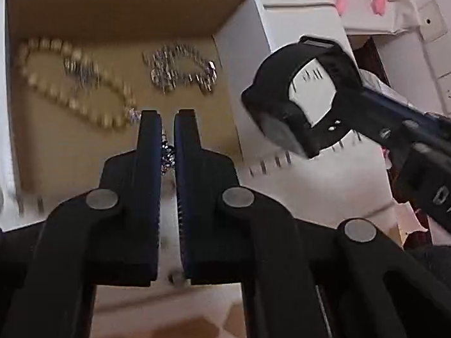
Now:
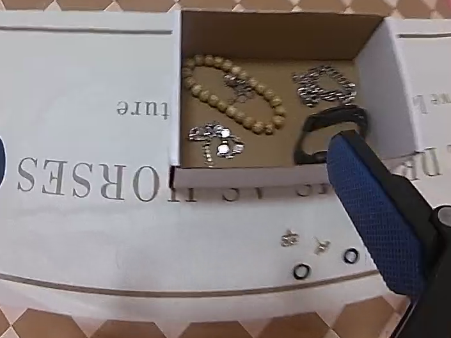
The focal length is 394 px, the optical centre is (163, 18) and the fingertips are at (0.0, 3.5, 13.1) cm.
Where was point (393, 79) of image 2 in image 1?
[257, 57]
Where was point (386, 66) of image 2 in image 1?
[250, 43]
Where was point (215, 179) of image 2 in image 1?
[64, 185]
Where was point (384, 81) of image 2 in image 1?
[248, 60]
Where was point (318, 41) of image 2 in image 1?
[171, 18]
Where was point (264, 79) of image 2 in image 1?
[110, 65]
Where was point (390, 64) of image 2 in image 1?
[255, 40]
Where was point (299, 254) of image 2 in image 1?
[170, 258]
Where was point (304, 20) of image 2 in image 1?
out of view
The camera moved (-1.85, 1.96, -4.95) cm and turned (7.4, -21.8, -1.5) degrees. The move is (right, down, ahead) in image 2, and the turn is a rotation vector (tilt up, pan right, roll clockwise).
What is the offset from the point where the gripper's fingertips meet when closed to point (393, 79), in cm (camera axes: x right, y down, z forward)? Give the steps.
Same point in image 1: (257, 57)
Lens distortion: too large to triangulate
Depth ~ 27.2 cm
Right of the camera ~ 18.2 cm
Down from the camera ~ 4.9 cm
Offset = (right, down, depth) - fingertips = (18.2, 4.9, 27.2) - (0.0, 3.5, 13.1) = (18.2, 1.4, 14.1) cm
Between the fingers? no
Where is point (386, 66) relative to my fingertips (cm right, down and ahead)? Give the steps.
Same point in image 1: (250, 43)
Lens distortion: too large to triangulate
Depth ~ 28.3 cm
Right of the camera ~ 18.2 cm
Down from the camera ~ 3.9 cm
Offset = (right, down, depth) - fingertips = (18.2, 3.9, 28.3) - (0.0, 3.5, 13.1) = (18.2, 0.4, 15.2) cm
Between the fingers? no
